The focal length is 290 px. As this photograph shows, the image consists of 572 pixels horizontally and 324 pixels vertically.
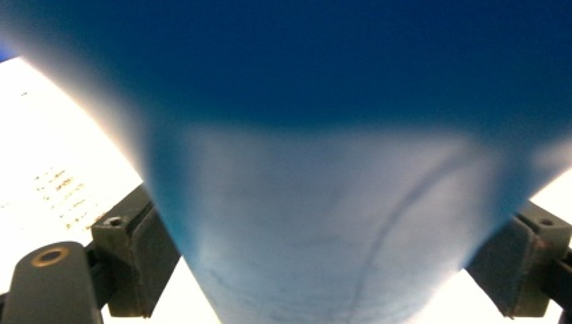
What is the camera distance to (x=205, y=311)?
145mm

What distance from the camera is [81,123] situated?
0.781 ft

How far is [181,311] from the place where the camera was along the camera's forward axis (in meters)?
0.145

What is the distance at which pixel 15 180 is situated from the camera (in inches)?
7.95

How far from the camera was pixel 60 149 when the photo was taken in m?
0.220

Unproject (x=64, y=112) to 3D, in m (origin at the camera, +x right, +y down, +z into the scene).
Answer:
(-0.189, -0.042, 0.248)

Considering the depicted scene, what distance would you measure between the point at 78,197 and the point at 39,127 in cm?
9.4

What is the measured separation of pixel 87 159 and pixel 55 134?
1.84 inches

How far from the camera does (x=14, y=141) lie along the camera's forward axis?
22.8 cm

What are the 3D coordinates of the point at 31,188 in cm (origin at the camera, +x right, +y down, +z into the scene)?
(-17.2, 1.8, 19.7)

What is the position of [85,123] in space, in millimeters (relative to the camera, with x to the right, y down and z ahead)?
(-163, -31, 238)

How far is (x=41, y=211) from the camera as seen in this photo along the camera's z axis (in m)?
0.185

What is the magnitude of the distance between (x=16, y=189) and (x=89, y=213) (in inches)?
2.44

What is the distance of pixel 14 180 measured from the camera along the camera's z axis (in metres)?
0.202

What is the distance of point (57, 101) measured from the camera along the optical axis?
0.258m
